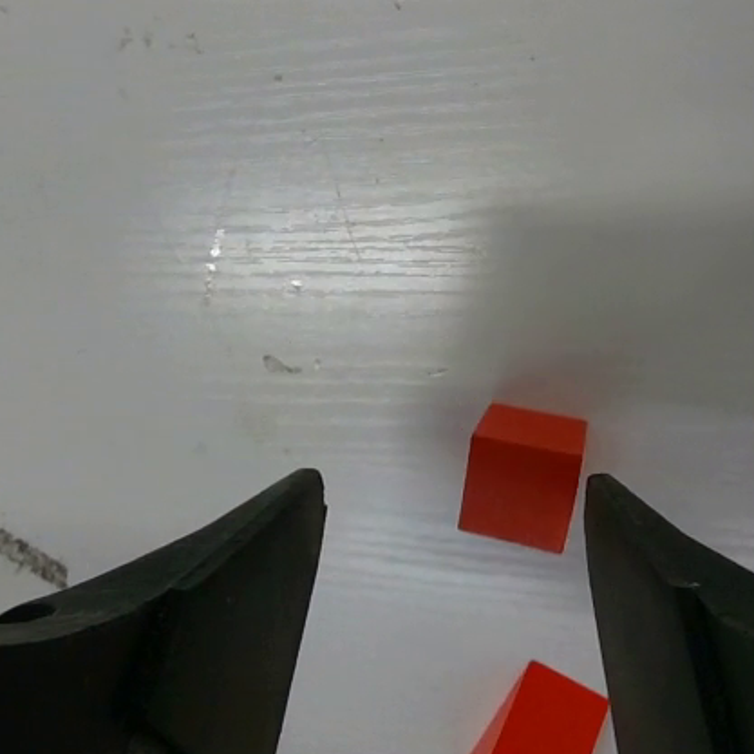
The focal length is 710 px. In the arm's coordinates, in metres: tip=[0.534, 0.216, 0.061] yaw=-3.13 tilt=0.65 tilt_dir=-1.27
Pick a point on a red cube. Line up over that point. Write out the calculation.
Red cube: at (525, 463)
Spot straight below the gripper: (463, 470)
Error right in the image ≈ 0.014 m
Error up in the image ≈ 0.003 m
Image right, in the arm's axes = (cos(yaw), sin(yaw)) = (cos(-3.13), sin(-3.13)) = (-1.000, -0.012)
Image up, in the arm's axes = (-sin(yaw), cos(yaw)) = (0.012, -1.000)
Move = error right × image right + error up × image up = 0.014 × (-1.000, -0.012) + 0.003 × (0.012, -1.000) = (-0.014, -0.003) m
Goal = tip + move = (0.534, 0.216) + (-0.014, -0.003) = (0.520, 0.213) m
Length of the move = √((-0.014)² + (-0.003)²) = 0.014 m
Lined up before moving (within 0.02 m)? 0.014 < 0.02, so yes
